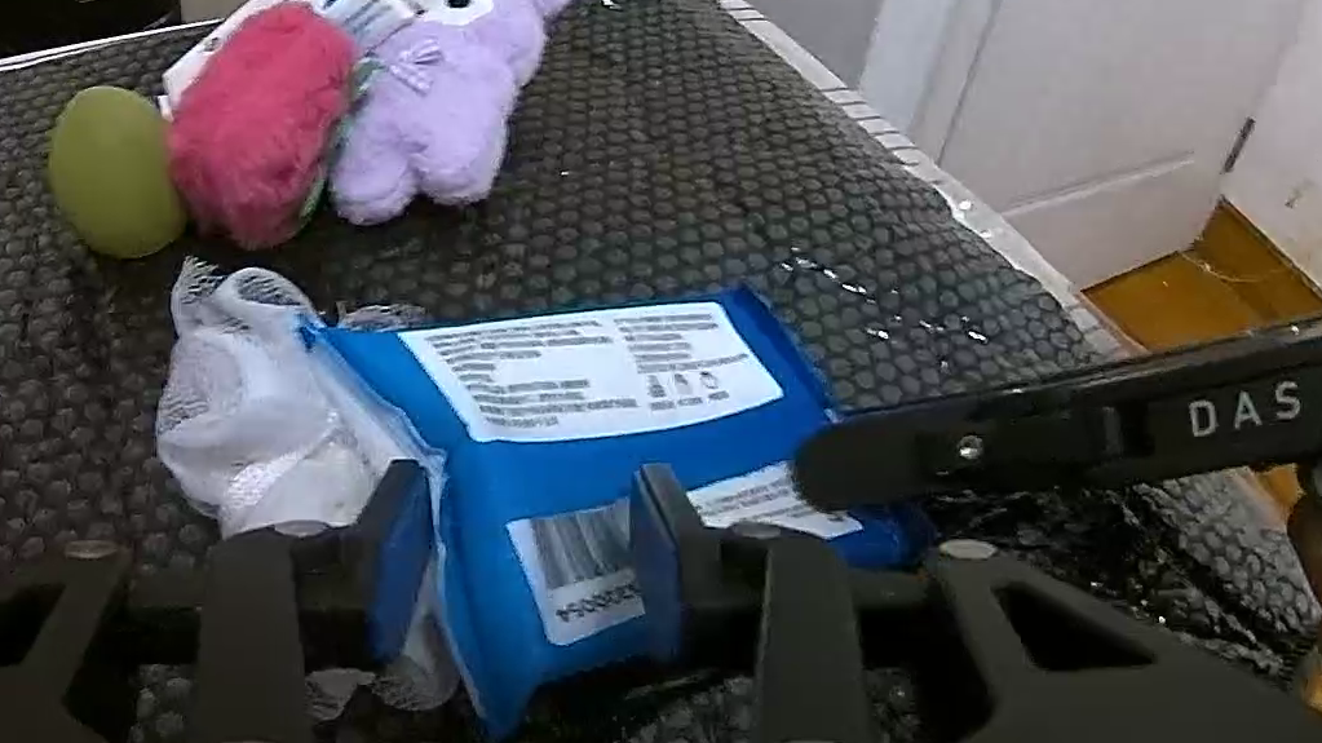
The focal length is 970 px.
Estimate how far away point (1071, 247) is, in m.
1.181
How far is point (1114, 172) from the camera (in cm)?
110.4
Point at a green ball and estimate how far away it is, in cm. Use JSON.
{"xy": [113, 167], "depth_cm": 23.6}
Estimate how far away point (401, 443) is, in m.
0.166
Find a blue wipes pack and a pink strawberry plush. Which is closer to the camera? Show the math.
Blue wipes pack: pixel (601, 420), depth ~ 18.2 cm
Pink strawberry plush: pixel (257, 140), depth ~ 23.0 cm
Comparison: 18.2 < 23.0
Closer to the camera: blue wipes pack
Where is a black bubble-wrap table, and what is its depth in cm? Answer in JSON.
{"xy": [703, 188], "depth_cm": 30.1}
